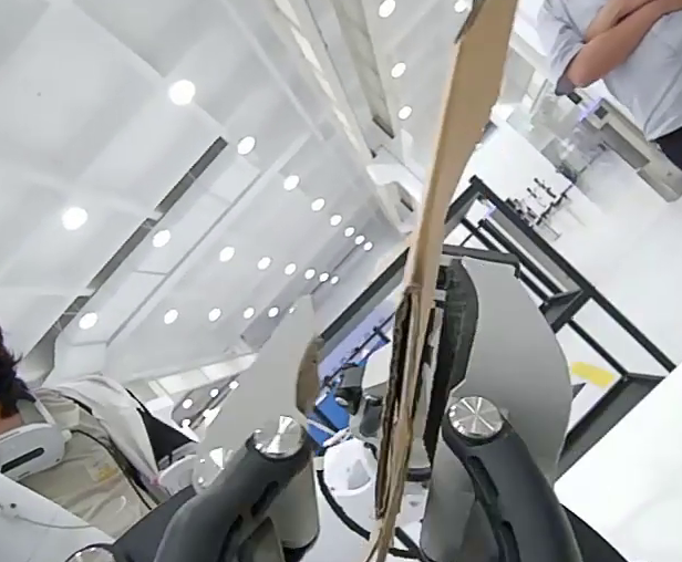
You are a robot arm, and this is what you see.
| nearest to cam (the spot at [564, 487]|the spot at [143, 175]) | The spot at [564, 487] |
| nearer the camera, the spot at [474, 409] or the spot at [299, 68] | The spot at [474, 409] |
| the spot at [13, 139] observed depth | 3.31 metres |
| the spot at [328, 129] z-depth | 5.43 metres |
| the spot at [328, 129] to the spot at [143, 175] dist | 1.95 metres |
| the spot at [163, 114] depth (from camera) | 3.99 metres |
